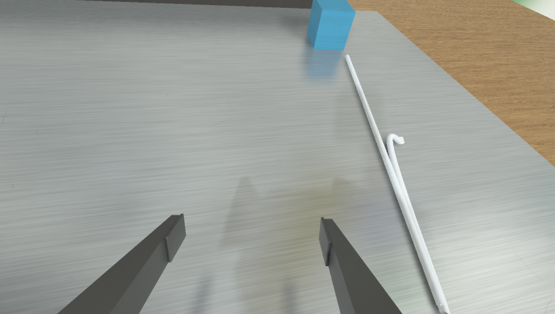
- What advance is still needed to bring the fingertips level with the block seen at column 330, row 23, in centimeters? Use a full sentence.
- Ignoring sideways offset, the block seen at column 330, row 23 is ahead of the fingertips along the approach axis by 26.7 cm.
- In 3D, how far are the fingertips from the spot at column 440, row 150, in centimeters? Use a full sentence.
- Measured from the fingertips, the spot at column 440, row 150 is 21.8 cm away.
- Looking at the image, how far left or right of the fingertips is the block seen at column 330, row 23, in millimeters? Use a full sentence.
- Laterally, the block seen at column 330, row 23 lies away from the gripper tips by 82 mm right.
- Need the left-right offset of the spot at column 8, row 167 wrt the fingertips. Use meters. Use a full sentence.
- The left-right offset of the spot at column 8, row 167 with respect to the end effector is 0.188 m left.
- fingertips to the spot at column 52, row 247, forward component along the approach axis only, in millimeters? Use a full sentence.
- The approach depth from the fingertips to the spot at column 52, row 247 is about 24 mm.
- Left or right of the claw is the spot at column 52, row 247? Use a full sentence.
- Aligning the TCP with the spot at column 52, row 247 requires a shift to the left.
